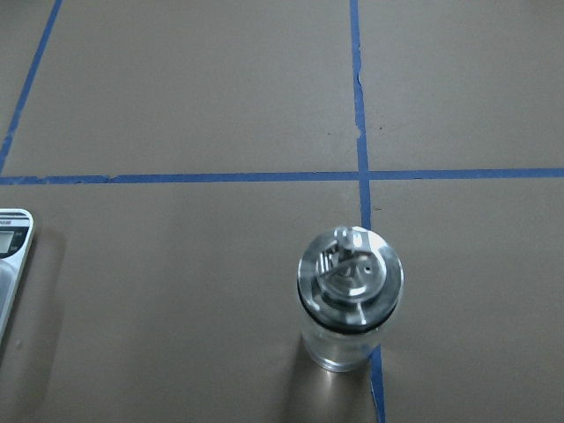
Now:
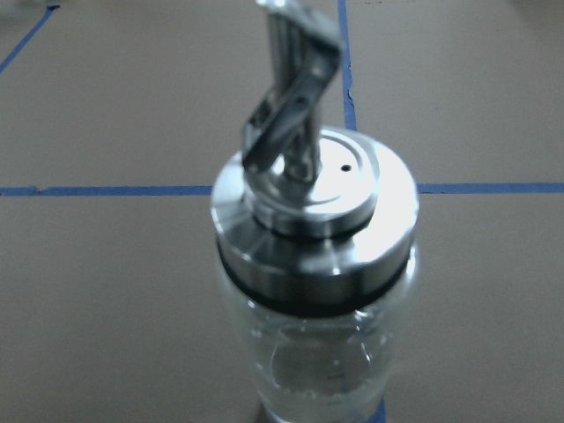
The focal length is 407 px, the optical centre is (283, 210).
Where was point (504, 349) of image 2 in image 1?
[462, 300]
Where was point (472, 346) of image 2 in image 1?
[441, 298]
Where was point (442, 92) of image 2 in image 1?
[438, 77]
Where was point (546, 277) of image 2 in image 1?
[499, 247]
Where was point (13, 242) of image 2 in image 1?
[103, 224]
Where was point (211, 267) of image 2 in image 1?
[257, 243]
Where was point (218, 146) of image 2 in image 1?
[250, 135]
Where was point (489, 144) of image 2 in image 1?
[471, 131]
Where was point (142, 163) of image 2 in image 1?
[190, 151]
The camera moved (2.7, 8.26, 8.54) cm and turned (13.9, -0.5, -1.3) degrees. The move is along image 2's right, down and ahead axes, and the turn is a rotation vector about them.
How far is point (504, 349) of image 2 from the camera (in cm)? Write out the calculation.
Match in image 1: (462, 300)
Lens distortion: small
Without the rotation = (462, 300) rotated by (-13.9, 0.5, 1.3) degrees = (479, 417)
Parallax in y = 417 - 349 = 68 px
Pixels from centre = 417 - 210 = 207 px
Depth = (focal length · move down - pixels from centre · move ahead) / parallax = (407 · 8.26 - 207 · 8.54) / 68 = (3361.82 - 1767.78) / 68 = 1594.04 / 68 = 23.4 cm
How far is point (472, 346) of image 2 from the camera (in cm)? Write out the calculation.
Match in image 1: (441, 298)
Lens distortion: small
Without the rotation = (441, 298) rotated by (-13.9, 0.5, 1.3) degrees = (456, 414)
Parallax in y = 414 - 346 = 68 px
Pixels from centre = 414 - 210 = 204 px
Depth = (focal length · move down - pixels from centre · move ahead) / parallax = (407 · 8.26 - 204 · 8.54) / 68 = (3361.82 - 1742.16) / 68 = 1619.66 / 68 = 23.8 cm
